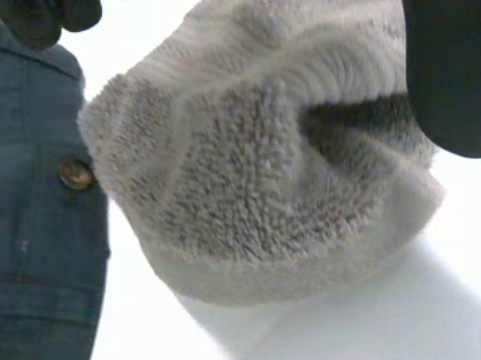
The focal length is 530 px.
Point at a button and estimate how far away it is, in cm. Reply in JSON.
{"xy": [74, 173], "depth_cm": 26.9}
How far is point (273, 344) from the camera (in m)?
0.187
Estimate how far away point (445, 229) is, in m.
0.175
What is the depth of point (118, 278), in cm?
23.6
